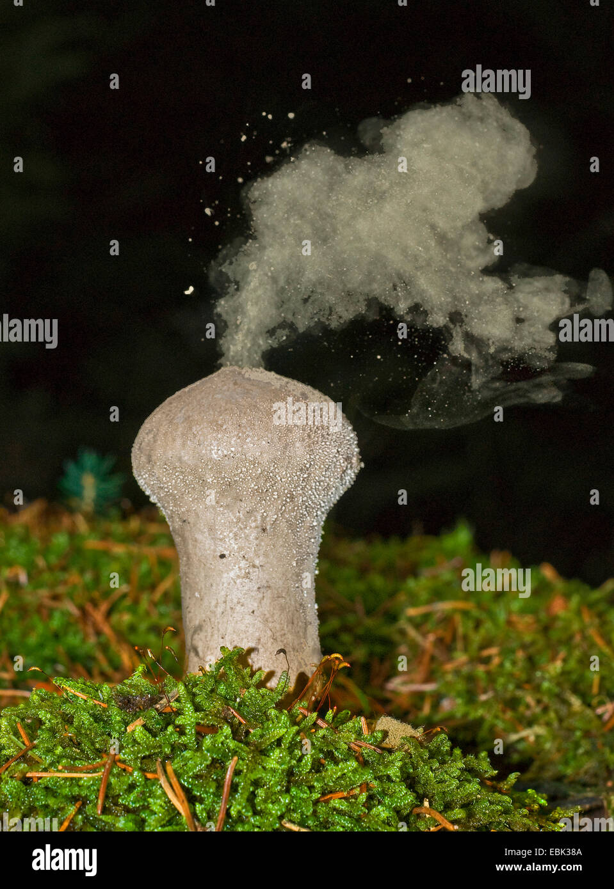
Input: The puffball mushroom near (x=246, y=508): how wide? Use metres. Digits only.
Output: 0.039
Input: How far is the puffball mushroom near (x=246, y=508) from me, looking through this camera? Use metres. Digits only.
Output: 0.239
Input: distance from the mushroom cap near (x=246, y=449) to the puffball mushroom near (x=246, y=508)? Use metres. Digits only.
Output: 0.014
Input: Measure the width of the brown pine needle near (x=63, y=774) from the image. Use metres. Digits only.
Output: 0.001
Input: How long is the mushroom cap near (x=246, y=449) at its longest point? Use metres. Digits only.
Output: 0.046
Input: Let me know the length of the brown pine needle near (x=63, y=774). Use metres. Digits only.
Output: 0.014
